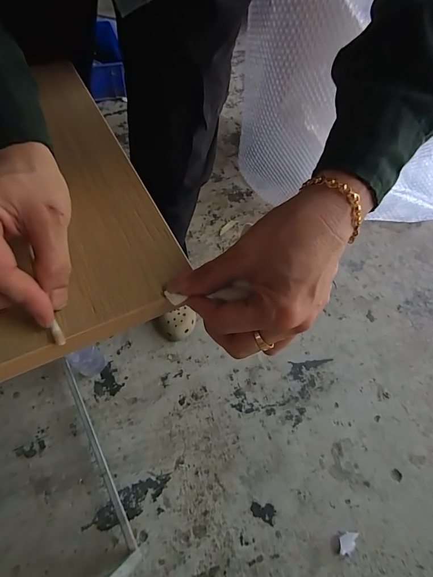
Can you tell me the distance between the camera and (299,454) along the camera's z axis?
2.431 ft

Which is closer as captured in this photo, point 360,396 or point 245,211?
point 360,396

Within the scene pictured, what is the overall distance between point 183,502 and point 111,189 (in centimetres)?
67.6

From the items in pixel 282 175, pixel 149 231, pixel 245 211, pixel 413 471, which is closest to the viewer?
pixel 149 231

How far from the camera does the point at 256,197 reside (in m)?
1.157

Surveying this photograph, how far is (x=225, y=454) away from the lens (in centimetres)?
73.5

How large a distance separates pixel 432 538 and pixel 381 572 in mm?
132

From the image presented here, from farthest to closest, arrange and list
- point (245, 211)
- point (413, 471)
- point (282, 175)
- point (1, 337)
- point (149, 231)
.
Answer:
point (245, 211), point (282, 175), point (413, 471), point (149, 231), point (1, 337)

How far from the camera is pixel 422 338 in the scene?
0.916m

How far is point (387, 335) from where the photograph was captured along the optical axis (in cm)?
91.1

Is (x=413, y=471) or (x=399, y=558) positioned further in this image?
(x=413, y=471)

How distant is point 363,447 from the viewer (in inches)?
29.64

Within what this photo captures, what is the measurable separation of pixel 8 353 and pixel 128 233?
11.7 cm

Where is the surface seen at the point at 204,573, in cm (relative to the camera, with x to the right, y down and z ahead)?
(-2.4, 55.9, 62.5)

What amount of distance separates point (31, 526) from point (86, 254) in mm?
707

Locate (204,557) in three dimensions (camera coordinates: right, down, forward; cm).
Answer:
(-2.3, 53.8, 63.7)

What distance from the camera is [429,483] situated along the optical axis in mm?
715

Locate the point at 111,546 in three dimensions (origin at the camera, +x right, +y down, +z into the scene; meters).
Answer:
(-0.210, 0.514, 0.637)

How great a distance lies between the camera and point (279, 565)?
0.636 meters

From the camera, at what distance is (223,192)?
1177mm

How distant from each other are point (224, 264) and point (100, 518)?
719mm

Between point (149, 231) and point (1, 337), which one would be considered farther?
point (149, 231)

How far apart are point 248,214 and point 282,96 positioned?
0.416m
